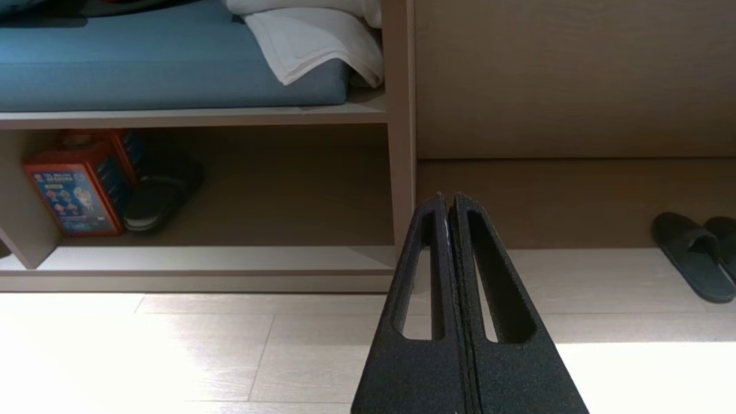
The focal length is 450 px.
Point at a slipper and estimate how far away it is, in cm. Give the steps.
Position in the image: (685, 241)
Edge pixels: (664, 213), (731, 299)
Apparent size = sqrt((731 - 664)^2 + (299 - 213)^2) = 109 px
Physical size: about 25.9 cm
Distance = focal length * physical size / apparent size = 450 * 25.9 / 109 = 106.9 cm
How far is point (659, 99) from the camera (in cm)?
121.9
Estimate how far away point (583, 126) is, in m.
1.27
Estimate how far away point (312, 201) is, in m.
1.11
